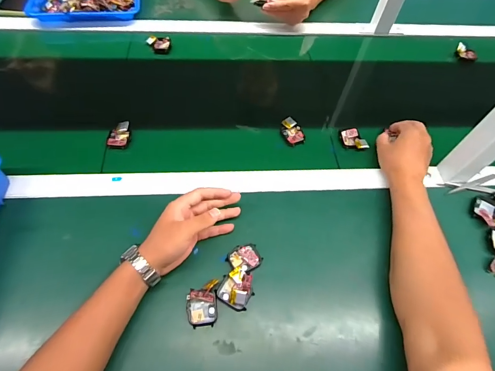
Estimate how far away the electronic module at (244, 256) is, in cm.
45.5
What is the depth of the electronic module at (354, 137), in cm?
58.7
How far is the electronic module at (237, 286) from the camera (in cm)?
43.0
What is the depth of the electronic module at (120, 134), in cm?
55.7
